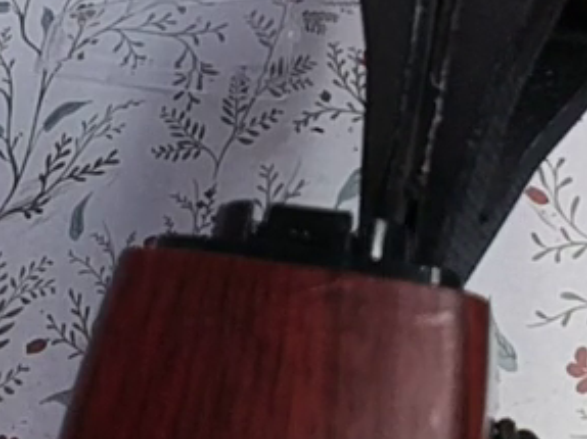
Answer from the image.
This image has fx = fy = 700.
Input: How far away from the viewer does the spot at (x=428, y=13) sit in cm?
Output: 9.2
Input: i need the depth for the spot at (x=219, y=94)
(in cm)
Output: 33.2
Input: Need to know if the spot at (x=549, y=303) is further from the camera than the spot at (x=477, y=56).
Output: yes
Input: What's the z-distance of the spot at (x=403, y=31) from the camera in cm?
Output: 9.3
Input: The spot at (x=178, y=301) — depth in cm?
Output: 6.2
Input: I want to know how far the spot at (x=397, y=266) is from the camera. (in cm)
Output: 6.4
